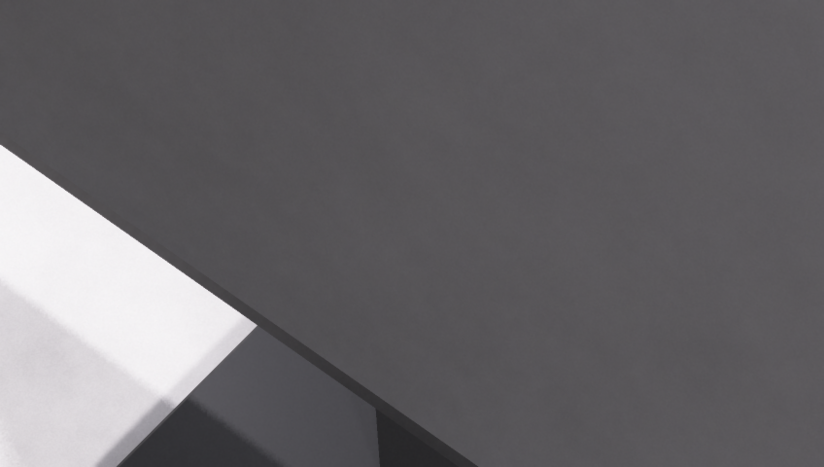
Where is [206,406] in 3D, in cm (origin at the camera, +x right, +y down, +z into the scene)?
(-7.9, 6.6, 103.8)

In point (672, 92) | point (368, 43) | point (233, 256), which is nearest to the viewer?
point (672, 92)

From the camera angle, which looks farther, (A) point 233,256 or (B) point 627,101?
(A) point 233,256

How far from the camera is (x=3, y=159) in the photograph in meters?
1.119

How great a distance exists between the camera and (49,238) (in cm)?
109.6

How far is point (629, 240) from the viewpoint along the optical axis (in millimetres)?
748

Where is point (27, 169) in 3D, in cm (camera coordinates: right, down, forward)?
(-15.9, -2.6, 111.6)

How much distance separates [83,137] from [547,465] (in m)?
0.209

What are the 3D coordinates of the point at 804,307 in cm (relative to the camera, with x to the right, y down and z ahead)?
(10.3, 2.0, 71.0)

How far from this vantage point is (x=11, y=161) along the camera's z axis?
1.118m

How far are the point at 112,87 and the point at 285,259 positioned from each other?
82 mm

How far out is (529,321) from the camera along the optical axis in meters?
0.823

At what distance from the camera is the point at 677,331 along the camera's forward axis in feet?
2.509

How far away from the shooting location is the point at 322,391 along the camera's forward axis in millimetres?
1040

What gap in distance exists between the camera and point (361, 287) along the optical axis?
88.8 centimetres

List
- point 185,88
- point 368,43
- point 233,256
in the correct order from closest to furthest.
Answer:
point 368,43 < point 185,88 < point 233,256

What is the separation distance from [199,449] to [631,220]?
1.087 feet

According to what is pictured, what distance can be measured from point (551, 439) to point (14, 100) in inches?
9.73

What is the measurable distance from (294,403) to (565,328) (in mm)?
248

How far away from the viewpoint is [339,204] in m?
0.856

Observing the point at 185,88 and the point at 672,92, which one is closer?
the point at 672,92

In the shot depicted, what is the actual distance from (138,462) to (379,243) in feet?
0.689
